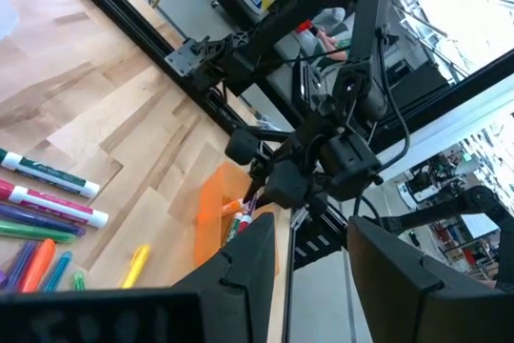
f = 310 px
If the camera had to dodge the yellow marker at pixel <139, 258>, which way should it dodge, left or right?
right
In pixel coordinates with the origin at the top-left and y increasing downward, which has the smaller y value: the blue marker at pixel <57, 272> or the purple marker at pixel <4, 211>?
the purple marker
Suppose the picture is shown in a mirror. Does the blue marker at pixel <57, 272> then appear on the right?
yes
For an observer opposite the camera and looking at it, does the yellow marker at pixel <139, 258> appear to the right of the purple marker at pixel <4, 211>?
no
